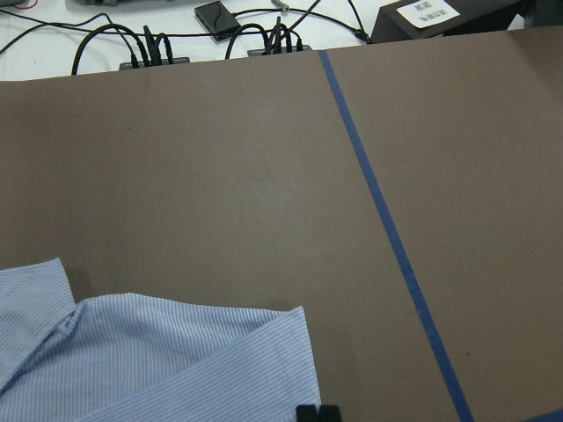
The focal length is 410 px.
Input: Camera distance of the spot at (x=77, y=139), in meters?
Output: 0.378 meters.
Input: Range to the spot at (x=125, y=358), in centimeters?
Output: 28.9 centimeters.
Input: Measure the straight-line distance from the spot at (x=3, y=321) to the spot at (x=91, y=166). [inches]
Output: 5.6 inches.
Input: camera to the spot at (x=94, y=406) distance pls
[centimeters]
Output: 27.3 centimeters.
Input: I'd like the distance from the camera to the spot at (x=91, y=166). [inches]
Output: 14.4 inches.
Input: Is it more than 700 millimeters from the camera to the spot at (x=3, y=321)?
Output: No.
